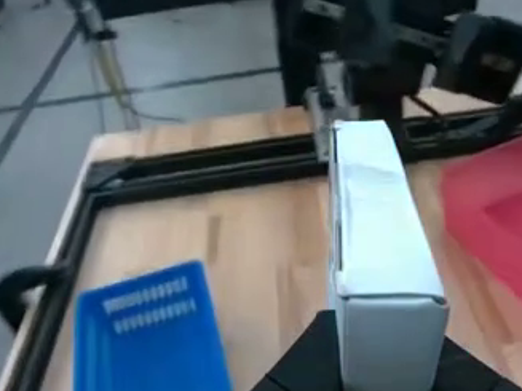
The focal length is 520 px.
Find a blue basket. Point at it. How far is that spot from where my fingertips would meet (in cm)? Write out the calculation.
Where the fingertips would meet: pixel (368, 334), depth ≈ 11.0 cm
Blue basket: pixel (150, 367), depth ≈ 46.0 cm
Forward = object depth − fingertip depth = 46.0 − 11.0 = 35.0 cm
Right of the fingertips ≈ -16.1 cm
Down from the fingertips ≈ 9.1 cm
Straight-line distance = √(forward² + right² + down²) = √(35.0² + (-16.1)² + 9.1²) = 39.6 cm
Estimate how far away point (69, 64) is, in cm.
330.1
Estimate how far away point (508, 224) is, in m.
0.56
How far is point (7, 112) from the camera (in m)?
2.90
